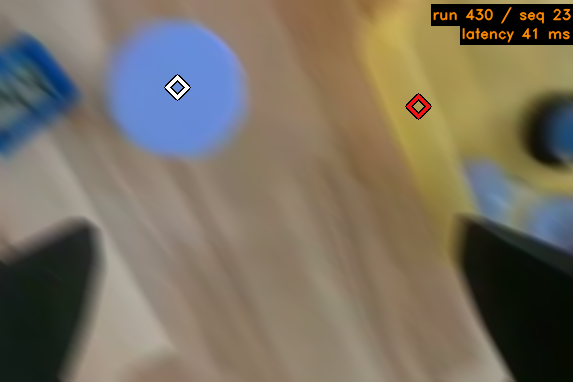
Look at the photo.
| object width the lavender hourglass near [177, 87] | 4.3 cm. |
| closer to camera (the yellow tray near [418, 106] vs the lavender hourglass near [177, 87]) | The lavender hourglass. |
